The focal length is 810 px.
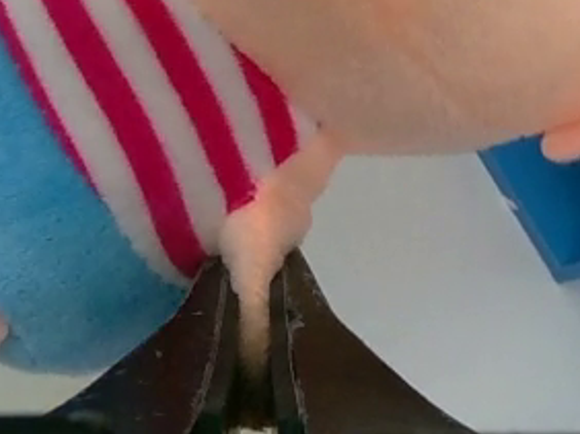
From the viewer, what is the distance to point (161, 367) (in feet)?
0.301

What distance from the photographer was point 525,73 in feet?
0.394

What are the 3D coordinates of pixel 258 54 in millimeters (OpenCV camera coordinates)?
(-5, -26, 128)

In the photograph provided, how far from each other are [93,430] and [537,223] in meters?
0.588

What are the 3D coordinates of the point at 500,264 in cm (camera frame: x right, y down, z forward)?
(15.1, 3.3, 58.4)

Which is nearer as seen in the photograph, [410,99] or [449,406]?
[410,99]

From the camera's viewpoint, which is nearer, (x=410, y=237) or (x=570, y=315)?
(x=410, y=237)

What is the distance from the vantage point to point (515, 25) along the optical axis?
114 millimetres

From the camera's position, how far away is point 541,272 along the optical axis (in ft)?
1.961

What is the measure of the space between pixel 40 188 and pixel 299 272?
0.043m

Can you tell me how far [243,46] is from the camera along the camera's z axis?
12.8 centimetres

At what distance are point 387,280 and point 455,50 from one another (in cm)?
43.4

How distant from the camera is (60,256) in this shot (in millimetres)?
128

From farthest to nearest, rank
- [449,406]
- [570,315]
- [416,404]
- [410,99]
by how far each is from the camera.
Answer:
[570,315]
[449,406]
[410,99]
[416,404]

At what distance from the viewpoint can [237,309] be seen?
4.43 inches

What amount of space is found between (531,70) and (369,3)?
27mm

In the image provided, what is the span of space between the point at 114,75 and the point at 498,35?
0.191 feet

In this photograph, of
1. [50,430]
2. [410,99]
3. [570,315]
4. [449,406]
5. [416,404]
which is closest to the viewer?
[50,430]

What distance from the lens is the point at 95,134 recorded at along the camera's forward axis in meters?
0.124

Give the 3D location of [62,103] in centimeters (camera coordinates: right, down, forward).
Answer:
(-3.5, -1.8, 12.4)

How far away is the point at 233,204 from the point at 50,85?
3.5 centimetres

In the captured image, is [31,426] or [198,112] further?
[198,112]

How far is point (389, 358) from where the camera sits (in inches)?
20.98
